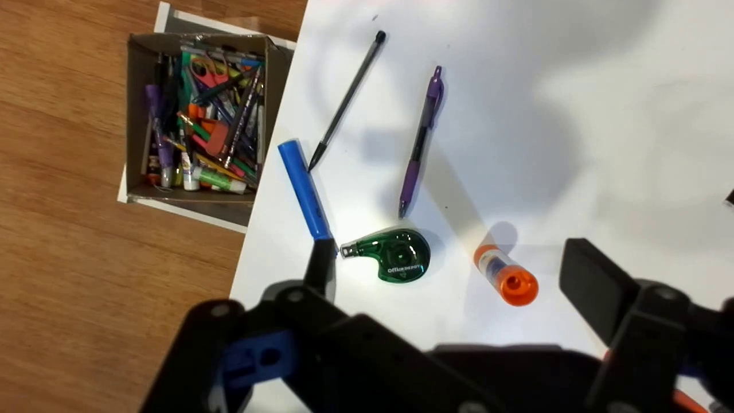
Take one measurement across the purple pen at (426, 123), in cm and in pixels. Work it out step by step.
Real size ≈ 14.6 cm
Edges: (402, 218), (441, 68)
Size in the image = sqrt((441 - 402)^2 + (218 - 68)^2) = 155 px
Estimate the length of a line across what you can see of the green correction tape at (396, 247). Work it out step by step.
Real size ≈ 4.8 cm
Edges: (384, 230), (386, 281)
Size in the image = sqrt((386 - 384)^2 + (281 - 230)^2) = 51 px
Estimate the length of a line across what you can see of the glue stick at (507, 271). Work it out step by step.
Real size ≈ 2.7 cm
Edges: (493, 286), (517, 262)
Size in the image = sqrt((517 - 493)^2 + (286 - 262)^2) = 34 px
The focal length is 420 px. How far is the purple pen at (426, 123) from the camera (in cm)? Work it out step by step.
Depth = focal length * real size / size in the image = 420 * 14.6 / 155 = 39.6 cm
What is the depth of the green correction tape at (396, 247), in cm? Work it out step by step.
Depth = focal length * real size / size in the image = 420 * 4.8 / 51 = 39.5 cm
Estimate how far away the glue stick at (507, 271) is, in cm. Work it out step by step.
Depth = focal length * real size / size in the image = 420 * 2.7 / 34 = 33.4 cm
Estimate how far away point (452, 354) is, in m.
0.095
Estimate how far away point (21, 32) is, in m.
1.181
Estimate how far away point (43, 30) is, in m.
1.177
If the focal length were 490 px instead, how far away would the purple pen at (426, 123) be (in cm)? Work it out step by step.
Depth = focal length * real size / size in the image = 490 * 14.6 / 155 = 46.2 cm
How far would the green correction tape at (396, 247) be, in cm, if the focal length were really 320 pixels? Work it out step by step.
Depth = focal length * real size / size in the image = 320 * 4.8 / 51 = 30.1 cm
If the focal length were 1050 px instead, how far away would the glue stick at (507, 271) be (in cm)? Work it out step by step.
Depth = focal length * real size / size in the image = 1050 * 2.7 / 34 = 83.4 cm
